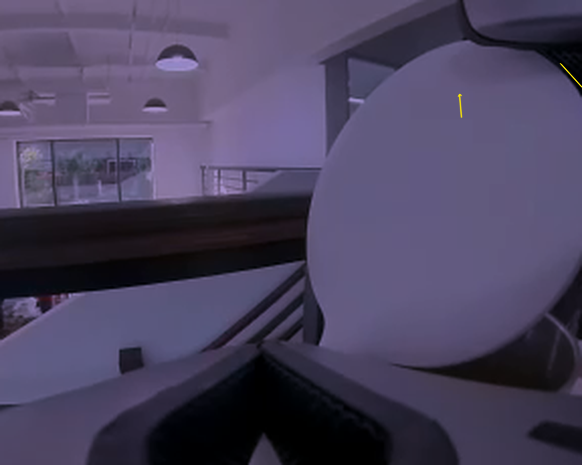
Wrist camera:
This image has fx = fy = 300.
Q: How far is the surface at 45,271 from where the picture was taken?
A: 0.21 m
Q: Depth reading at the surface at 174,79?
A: 5.56 m
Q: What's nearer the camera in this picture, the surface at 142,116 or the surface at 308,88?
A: The surface at 308,88
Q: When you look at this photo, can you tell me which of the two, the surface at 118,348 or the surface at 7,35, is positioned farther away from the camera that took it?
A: The surface at 7,35
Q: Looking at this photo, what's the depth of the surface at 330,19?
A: 2.51 m
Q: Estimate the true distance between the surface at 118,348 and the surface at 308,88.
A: 3.27 m
